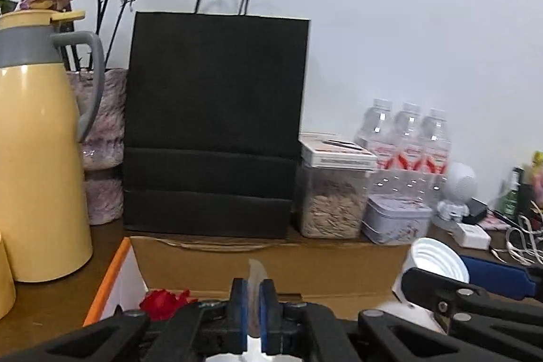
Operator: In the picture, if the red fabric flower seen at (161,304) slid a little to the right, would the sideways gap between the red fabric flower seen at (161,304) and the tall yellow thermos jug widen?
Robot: yes
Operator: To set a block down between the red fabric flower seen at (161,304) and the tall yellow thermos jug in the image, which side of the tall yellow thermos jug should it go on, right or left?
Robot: right
